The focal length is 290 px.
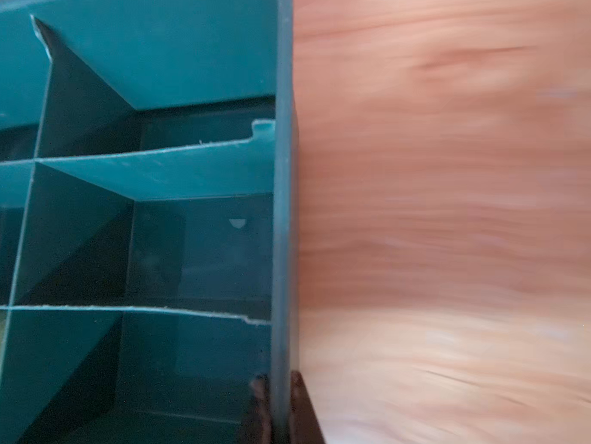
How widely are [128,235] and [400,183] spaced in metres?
0.17

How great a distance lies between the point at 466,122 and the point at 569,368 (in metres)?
0.13

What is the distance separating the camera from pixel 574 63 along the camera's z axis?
0.564 ft

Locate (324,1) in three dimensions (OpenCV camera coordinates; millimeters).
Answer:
(19, -142, 200)

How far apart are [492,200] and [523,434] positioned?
0.11 m

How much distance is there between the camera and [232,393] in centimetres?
16.3

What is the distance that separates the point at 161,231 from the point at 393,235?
0.467ft

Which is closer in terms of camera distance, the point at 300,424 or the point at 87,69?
the point at 300,424

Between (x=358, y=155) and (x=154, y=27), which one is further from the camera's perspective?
(x=358, y=155)

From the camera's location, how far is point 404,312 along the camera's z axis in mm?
160

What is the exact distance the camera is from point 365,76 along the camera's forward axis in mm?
187

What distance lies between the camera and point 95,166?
0.431 feet

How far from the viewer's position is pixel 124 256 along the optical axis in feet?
0.58

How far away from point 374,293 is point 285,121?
0.11 m

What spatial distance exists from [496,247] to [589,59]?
4.46 inches

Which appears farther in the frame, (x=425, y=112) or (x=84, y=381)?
(x=425, y=112)

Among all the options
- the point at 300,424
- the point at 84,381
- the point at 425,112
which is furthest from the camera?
the point at 425,112

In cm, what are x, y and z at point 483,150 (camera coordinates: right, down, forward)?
(10.6, -3.8, 17.0)

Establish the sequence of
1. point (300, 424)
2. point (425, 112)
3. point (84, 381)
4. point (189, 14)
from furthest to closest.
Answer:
point (425, 112)
point (84, 381)
point (189, 14)
point (300, 424)

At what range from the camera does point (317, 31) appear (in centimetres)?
19.7

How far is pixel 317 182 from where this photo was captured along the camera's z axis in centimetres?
17.8

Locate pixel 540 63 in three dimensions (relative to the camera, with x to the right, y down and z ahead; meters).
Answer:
(0.140, -0.085, 0.174)

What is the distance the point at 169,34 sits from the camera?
0.440 ft
